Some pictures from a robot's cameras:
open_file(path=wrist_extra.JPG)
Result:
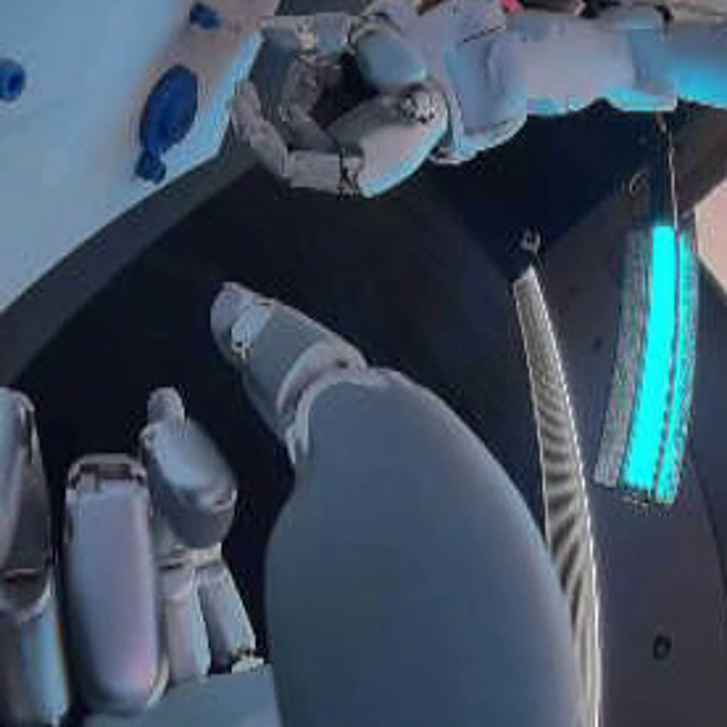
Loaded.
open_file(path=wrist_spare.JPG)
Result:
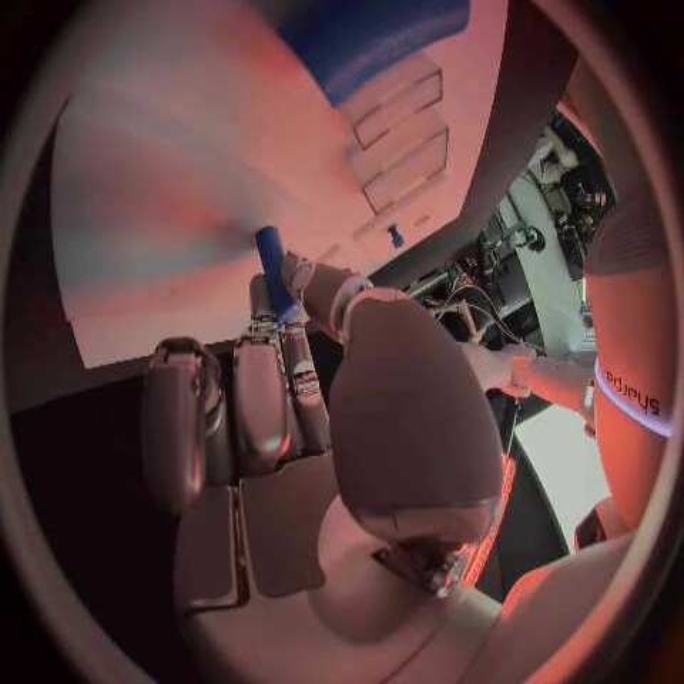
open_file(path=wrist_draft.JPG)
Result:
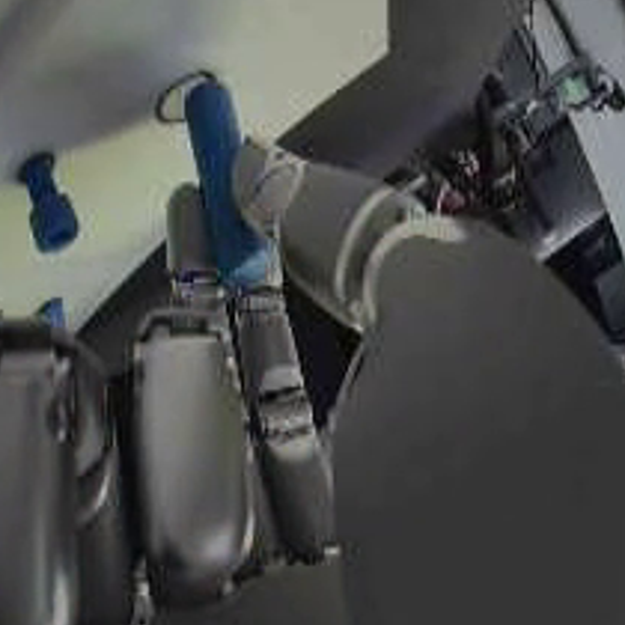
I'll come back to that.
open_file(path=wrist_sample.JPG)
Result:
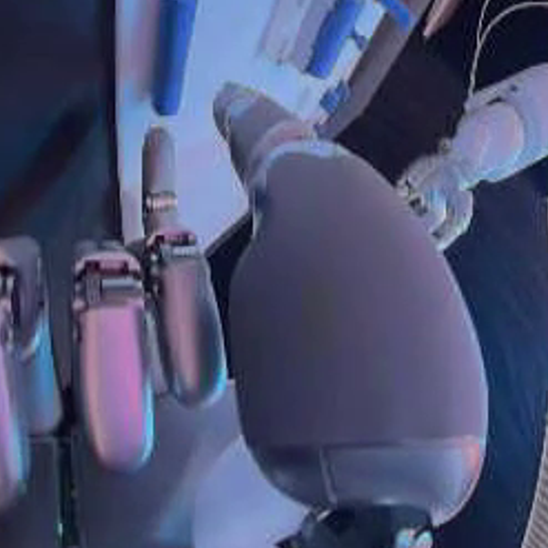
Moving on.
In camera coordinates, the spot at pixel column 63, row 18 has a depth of 6.7cm.
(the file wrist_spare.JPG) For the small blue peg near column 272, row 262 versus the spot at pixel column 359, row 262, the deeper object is the spot at pixel column 359, row 262.
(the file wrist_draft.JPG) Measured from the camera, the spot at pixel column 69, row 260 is 16.7cm away.
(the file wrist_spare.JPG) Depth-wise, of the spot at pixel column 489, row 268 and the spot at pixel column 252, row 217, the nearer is the spot at pixel column 252, row 217.
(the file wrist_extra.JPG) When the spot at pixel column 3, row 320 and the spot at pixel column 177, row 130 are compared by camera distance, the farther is the spot at pixel column 177, row 130.
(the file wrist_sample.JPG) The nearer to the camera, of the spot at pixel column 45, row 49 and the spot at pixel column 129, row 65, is the spot at pixel column 45, row 49.
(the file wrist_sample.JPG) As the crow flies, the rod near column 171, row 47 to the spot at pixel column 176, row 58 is 0.5cm.
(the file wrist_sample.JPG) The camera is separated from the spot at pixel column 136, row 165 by 15.4cm.
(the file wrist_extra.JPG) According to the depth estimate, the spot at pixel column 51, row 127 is 13.4cm from the camera.
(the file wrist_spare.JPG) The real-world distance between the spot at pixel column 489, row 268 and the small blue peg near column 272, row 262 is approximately 72.5cm.
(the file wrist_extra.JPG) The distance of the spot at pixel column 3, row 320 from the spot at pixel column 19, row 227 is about 6.7cm.
